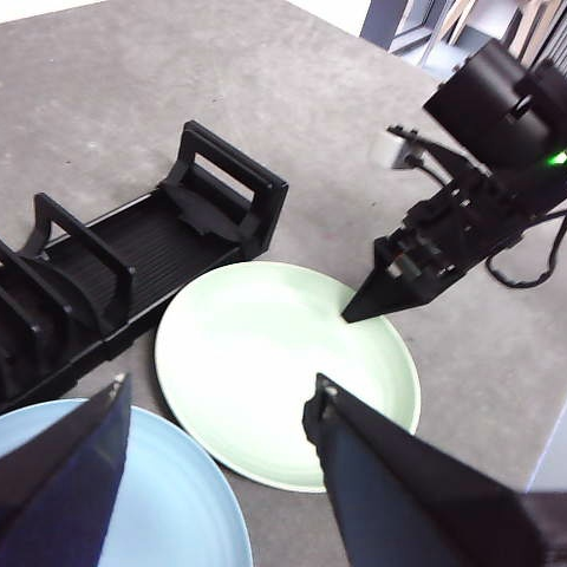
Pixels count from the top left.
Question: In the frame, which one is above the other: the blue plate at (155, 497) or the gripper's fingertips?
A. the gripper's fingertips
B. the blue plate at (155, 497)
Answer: A

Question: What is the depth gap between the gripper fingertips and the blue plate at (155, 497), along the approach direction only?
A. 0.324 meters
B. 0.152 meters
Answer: B

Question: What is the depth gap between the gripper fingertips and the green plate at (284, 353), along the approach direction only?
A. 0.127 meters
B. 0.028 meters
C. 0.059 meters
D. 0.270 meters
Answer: D

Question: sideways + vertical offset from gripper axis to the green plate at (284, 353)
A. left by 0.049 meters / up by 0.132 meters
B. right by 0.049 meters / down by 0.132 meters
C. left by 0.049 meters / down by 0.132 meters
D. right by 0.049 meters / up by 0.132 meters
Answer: B

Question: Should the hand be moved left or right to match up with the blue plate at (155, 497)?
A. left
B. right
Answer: A

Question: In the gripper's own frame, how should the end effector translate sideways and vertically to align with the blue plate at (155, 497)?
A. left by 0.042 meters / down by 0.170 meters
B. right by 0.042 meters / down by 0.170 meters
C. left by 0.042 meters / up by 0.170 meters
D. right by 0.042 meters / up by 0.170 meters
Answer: A

